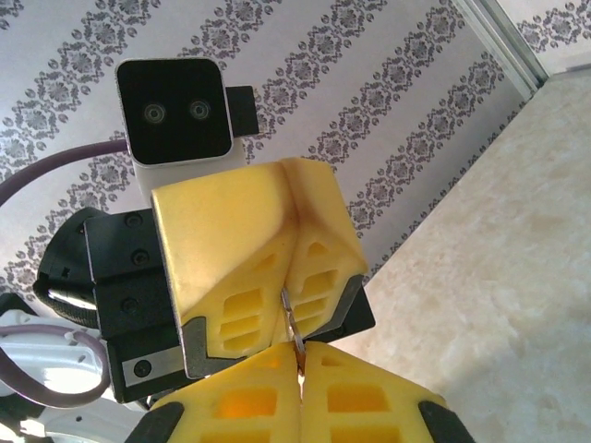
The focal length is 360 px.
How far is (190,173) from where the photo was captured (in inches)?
6.11

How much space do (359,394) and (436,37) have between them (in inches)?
29.69

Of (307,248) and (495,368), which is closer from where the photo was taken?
(307,248)

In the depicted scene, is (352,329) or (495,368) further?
(495,368)

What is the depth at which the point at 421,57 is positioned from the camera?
675 mm

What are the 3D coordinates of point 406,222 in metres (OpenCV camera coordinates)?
(0.229, -0.005, 0.749)

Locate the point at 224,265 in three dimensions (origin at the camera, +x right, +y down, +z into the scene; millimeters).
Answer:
(-15, 8, 76)

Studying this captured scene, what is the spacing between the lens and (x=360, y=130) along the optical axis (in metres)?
0.688

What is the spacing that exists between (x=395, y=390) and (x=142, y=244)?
0.106 m

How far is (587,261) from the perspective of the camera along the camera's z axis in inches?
15.13

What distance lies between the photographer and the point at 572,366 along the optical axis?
33.3 centimetres

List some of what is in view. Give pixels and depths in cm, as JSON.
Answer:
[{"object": "key", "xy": [290, 318], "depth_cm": 9.2}]

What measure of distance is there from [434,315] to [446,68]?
473 millimetres

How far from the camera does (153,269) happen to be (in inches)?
5.34

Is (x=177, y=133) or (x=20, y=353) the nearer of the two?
(x=177, y=133)

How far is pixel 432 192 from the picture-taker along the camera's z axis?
0.743 m

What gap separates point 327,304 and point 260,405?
0.040 metres

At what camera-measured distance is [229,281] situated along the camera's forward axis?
0.077 metres
